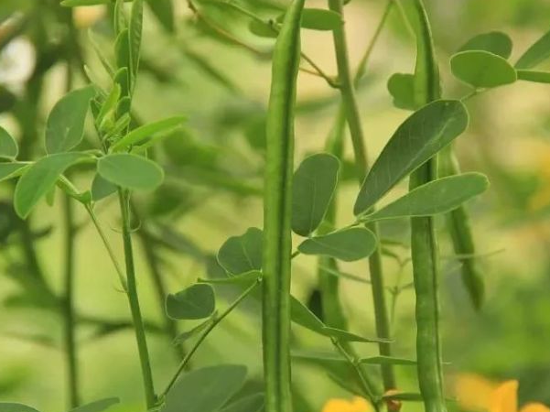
Need to know how long the sunlit leaf at <434, 197> is before moving on.

3.1 cm or so.

Work out how far the sunlit leaf at <434, 197> is from the long curved seed pod at <280, 315>.

Estimated: 4.8 cm.

